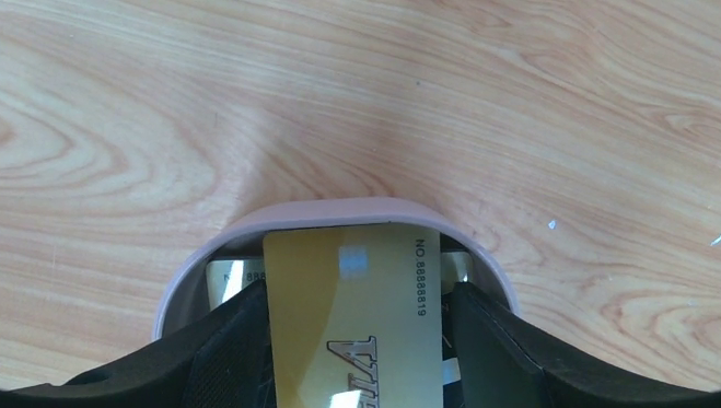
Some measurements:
The real-world distance between the spot at pixel (644, 303) and the gold card at (353, 348) is approximately 5 inches.
The distance between the lens and the gold card at (353, 348) is 6 inches.
Between the spot at pixel (579, 319) and the spot at pixel (92, 115), the distance is 7 inches.
The camera sees the spot at pixel (92, 115) at a depth of 6 inches.
